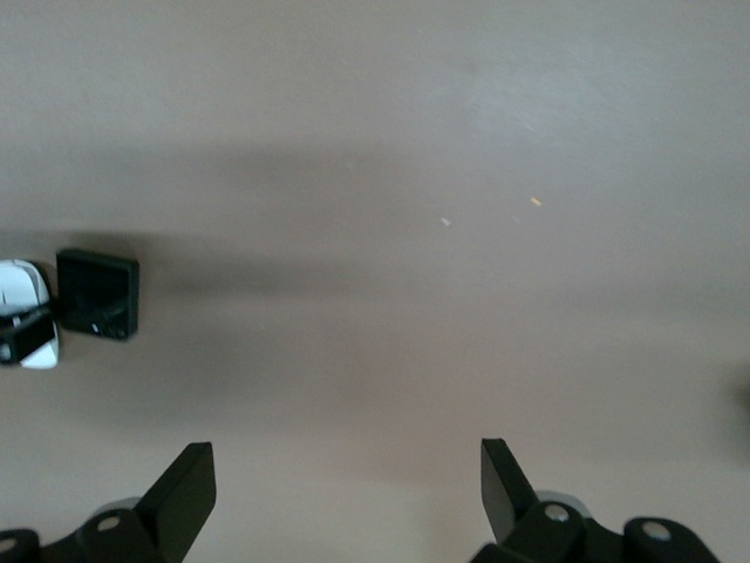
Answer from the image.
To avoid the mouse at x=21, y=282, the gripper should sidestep right.
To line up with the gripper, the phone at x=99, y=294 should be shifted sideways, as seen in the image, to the right.
